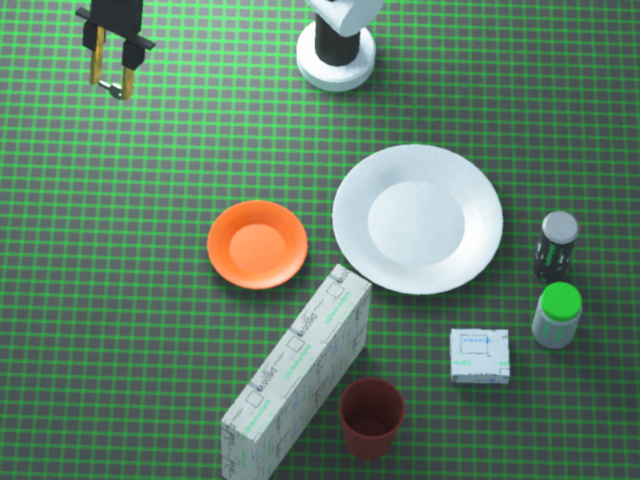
> From the camera, how far is the plate at 257,244? Give it in centimeters. No need to be exact.
About 317 cm.
> Estimate how far from the lens the can at 555,246 is. Give it in centimeters. No need to be exact.
Close to 306 cm.
> Tell me the distance from the viewpoint to the spot at 292,353. Give it in centimeters. No need to be exact.
About 288 cm from the camera.
> Range to the spot at 415,187? Give it in centimeters. No need to be exact.
Somewhere near 323 cm.
> Can you measure the plate at 257,244 to the box at 296,378? Give it in centimeters. No need to be exact.
The distance is about 37 cm.
> Say the depth of the jar at 557,315. Give it in centimeters. No need to be exact.
The jar at 557,315 sits about 302 cm away.
> Distance of the can at 555,246 relative to the jar at 557,315? Give it in centimeters. No need to be exact.
It comes to 10 cm.
